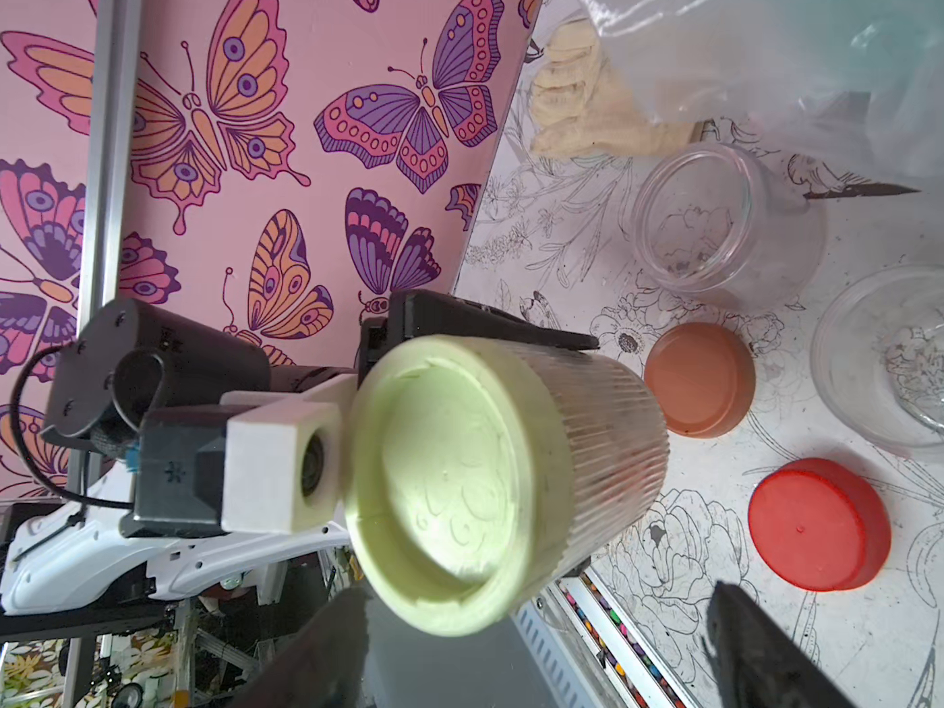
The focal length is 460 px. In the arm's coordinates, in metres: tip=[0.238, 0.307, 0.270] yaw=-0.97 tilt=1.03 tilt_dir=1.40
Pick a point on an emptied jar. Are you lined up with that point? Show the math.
Emptied jar: pixel (729, 233)
Spot straight below the gripper: (886, 513)
Gap right in the picture ≈ -0.033 m
Gap up in the picture ≈ 0.141 m
Picture right, in the arm's axes = (cos(yaw), sin(yaw)) = (cos(-0.97), sin(-0.97)) = (0.565, -0.825)
Picture up, in the arm's axes = (-sin(yaw), cos(yaw)) = (0.825, 0.565)
Move = gap right * picture right + gap up * picture up = -0.033 * (0.565, -0.825) + 0.141 * (0.825, 0.565) = (0.098, 0.107) m
New position = tip + move = (0.238, 0.307) + (0.098, 0.107) = (0.336, 0.414) m
Length of the move = sqrt(0.098^2 + 0.107^2) = 0.145 m
Lined up (within 0.02 m)? 0.145 >= 0.02, so no
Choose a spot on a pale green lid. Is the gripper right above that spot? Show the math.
Pale green lid: pixel (459, 500)
Spot straight below the gripper: (886, 513)
Gap right in the picture ≈ -0.037 m
Gap up in the picture ≈ 0.019 m
Picture right, in the arm's axes = (cos(yaw), sin(yaw)) = (cos(-0.97), sin(-0.97)) = (0.565, -0.825)
Picture up, in the arm's axes = (-sin(yaw), cos(yaw)) = (0.825, 0.565)
Move = gap right * picture right + gap up * picture up = -0.037 * (0.565, -0.825) + 0.019 * (0.825, 0.565) = (-0.005, 0.041) m
New position = tip + move = (0.238, 0.307) + (-0.005, 0.041) = (0.233, 0.348) m
Length of the move = sqrt((-0.005)^2 + 0.041^2) = 0.041 m
Lined up (within 0.02 m)? 0.041 >= 0.02, so no
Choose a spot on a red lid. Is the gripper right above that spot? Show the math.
Red lid: pixel (818, 520)
Spot straight below the gripper: (886, 513)
Gap right in the picture ≈ -0.027 m
Gap up in the picture ≈ -0.004 m
Picture right, in the arm's axes = (cos(yaw), sin(yaw)) = (cos(-0.97), sin(-0.97)) = (0.565, -0.825)
Picture up, in the arm's axes = (-sin(yaw), cos(yaw)) = (0.825, 0.565)
Move = gap right * picture right + gap up * picture up = -0.027 * (0.565, -0.825) + (-0.004) * (0.825, 0.565) = (-0.019, 0.020) m
New position = tip + move = (0.238, 0.307) + (-0.019, 0.020) = (0.219, 0.327) m
Length of the move = sqrt((-0.019)^2 + 0.020^2) = 0.028 m
Lined up (within 0.02 m)? 0.028 >= 0.02, so no
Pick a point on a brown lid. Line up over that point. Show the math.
Brown lid: pixel (697, 365)
Spot straight below the gripper: (886, 513)
Gap right in the picture ≈ -0.103 m
Gap up in the picture ≈ 0.090 m
Picture right, in the arm's axes = (cos(yaw), sin(yaw)) = (cos(-0.97), sin(-0.97)) = (0.565, -0.825)
Picture up, in the arm's axes = (-sin(yaw), cos(yaw)) = (0.825, 0.565)
Move = gap right * picture right + gap up * picture up = -0.103 * (0.565, -0.825) + 0.090 * (0.825, 0.565) = (0.016, 0.136) m
New position = tip + move = (0.238, 0.307) + (0.016, 0.136) = (0.254, 0.443) m
Length of the move = sqrt(0.016^2 + 0.136^2) = 0.137 m
Lined up before moving (within 0.02 m)? 0.137 >= 0.02, so no
